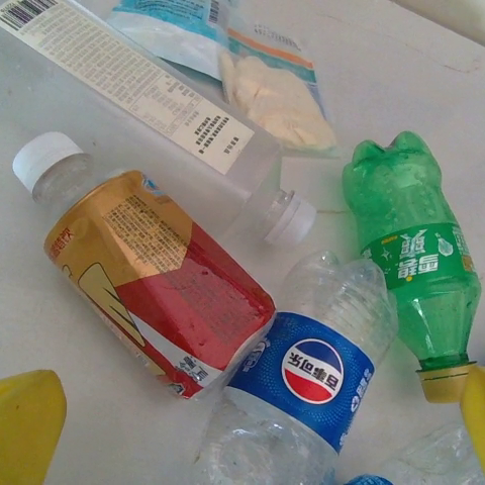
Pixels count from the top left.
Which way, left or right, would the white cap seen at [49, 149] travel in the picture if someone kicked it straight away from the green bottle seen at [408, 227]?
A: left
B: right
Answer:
A
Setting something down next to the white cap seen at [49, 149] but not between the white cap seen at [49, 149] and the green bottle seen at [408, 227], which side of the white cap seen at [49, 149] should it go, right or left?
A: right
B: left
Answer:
B
